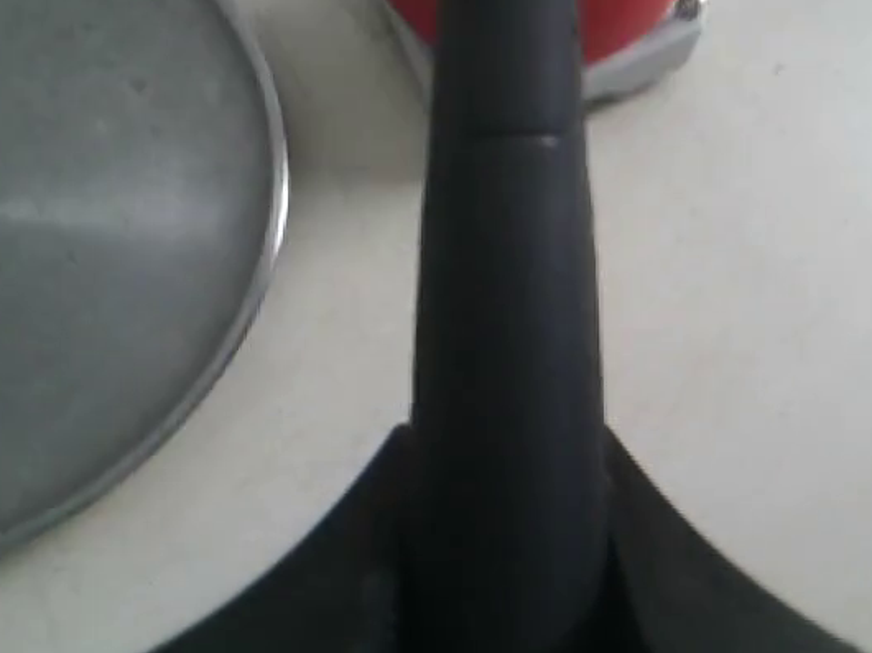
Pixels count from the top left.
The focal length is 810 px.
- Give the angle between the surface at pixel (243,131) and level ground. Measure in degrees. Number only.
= 20
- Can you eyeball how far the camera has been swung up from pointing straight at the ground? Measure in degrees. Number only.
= 11
